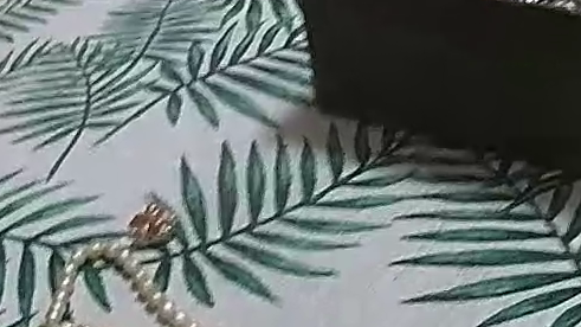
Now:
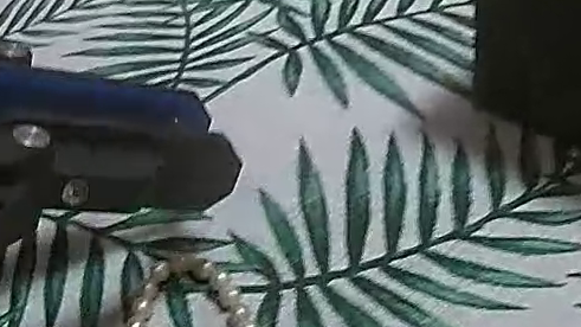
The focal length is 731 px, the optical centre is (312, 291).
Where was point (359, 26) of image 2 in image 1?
[227, 67]
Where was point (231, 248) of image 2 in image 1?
[131, 235]
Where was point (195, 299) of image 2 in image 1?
[106, 273]
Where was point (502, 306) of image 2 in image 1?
[342, 246]
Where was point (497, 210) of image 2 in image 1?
[337, 182]
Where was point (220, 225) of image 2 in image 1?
[122, 221]
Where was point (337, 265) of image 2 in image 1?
[213, 236]
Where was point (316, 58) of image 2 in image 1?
[192, 95]
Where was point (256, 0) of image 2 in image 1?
[142, 58]
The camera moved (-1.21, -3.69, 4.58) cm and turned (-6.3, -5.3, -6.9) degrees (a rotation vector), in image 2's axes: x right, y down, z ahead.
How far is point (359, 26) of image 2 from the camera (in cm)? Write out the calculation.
In image 1: (227, 67)
Lens distortion: too large to triangulate
Depth ≈ 24.1 cm
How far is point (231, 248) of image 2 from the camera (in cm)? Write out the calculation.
In image 1: (131, 235)
Lens distortion: small
Without the rotation = (131, 235) rotated by (6.3, 5.3, 6.9) degrees = (212, 138)
Shift in y = 138 − 248 = -110 px
Pixels from centre = 138 − 291 = -153 px
Depth = (focal length × move down − pixels from centre × move ahead) / shift = (731 × (-3.69) − (-153) × 4.58) / (-110) = (-2697.39 − (-700.74)) / (-110) = -1996.65 / (-110) = 18.2 cm
